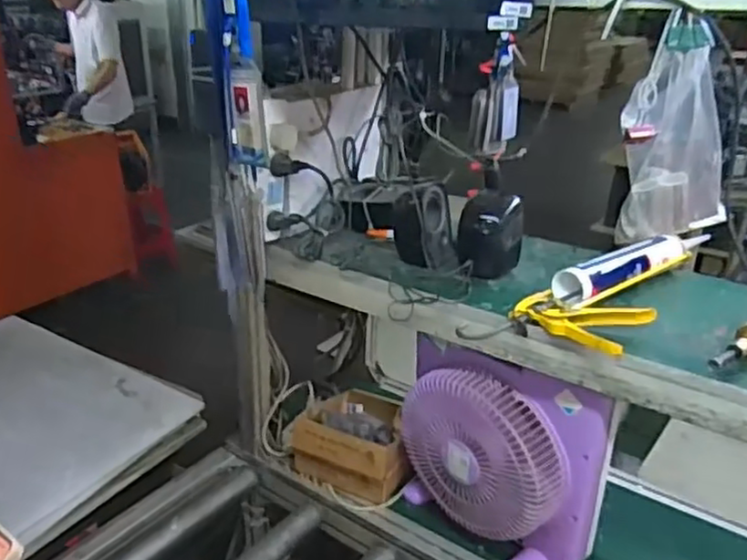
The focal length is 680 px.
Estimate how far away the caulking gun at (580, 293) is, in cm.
83.8
